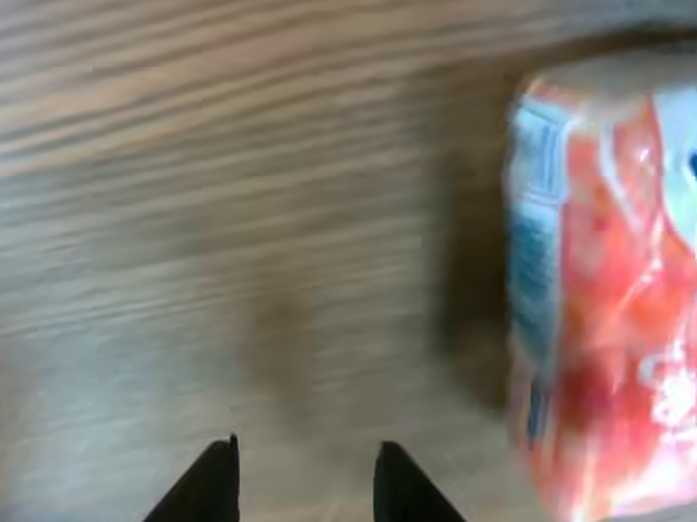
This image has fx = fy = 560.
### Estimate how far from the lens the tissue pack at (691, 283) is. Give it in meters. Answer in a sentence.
The tissue pack at (691, 283) appears at a camera distance of 0.077 metres.

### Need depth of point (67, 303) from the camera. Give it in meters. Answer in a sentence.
Seen from the camera, point (67, 303) lies at a depth of 0.093 metres.

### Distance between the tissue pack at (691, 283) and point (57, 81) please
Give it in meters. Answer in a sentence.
In the real scene, the tissue pack at (691, 283) and point (57, 81) are separated by 0.093 metres, point to point.

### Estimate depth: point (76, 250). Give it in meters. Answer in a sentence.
Relative to the camera, point (76, 250) sits at a depth of 0.089 metres.

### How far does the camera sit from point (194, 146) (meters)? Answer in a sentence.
Along the camera's viewing axis, point (194, 146) is 0.085 metres out.

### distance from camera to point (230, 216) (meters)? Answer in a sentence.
From the lens, point (230, 216) is about 0.091 metres away.

